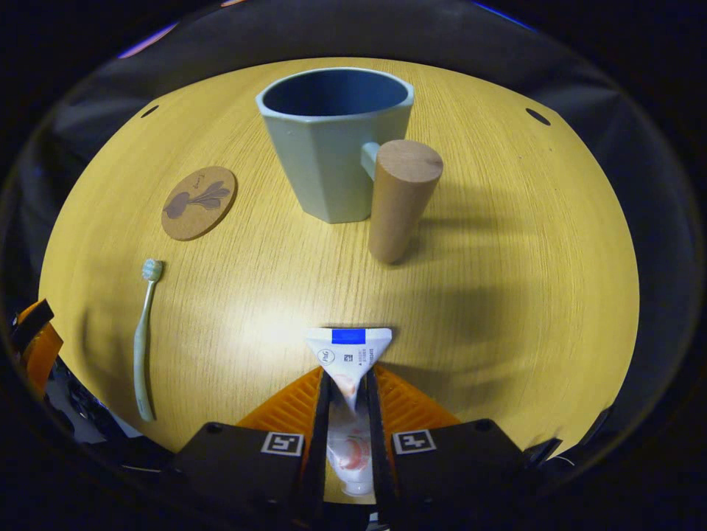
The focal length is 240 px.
| straight-line distance the wooden peg handle located at (400, 199) to the pale grey-green cup located at (332, 154) | 1.7 inches. |
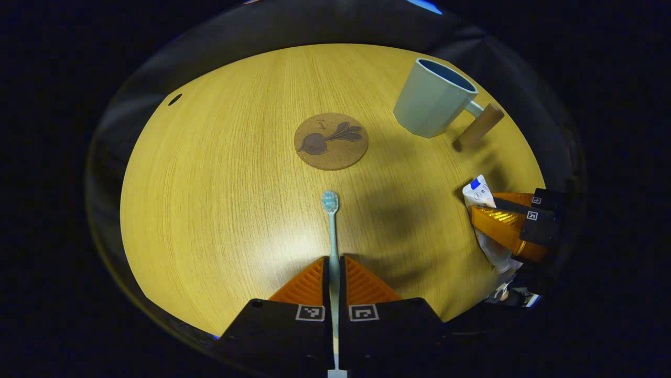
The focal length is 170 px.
| straight-line distance the surface at (262, 275) to the toothbrush located at (331, 231) | 3.3 inches. |
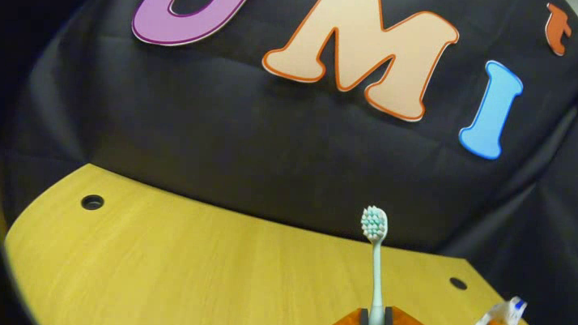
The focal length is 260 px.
| straight-line distance the yellow wooden table located at (186, 284) to the surface at (552, 85) | 42.3 inches. |
